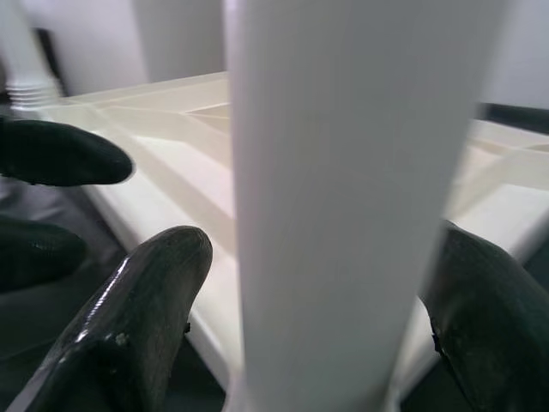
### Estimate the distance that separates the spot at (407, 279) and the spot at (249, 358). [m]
0.044

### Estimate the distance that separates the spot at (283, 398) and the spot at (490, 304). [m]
0.048

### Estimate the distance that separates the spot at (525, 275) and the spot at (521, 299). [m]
0.008

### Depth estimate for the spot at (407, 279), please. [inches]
2.7

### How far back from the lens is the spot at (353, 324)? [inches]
2.6

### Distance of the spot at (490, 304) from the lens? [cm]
6.5

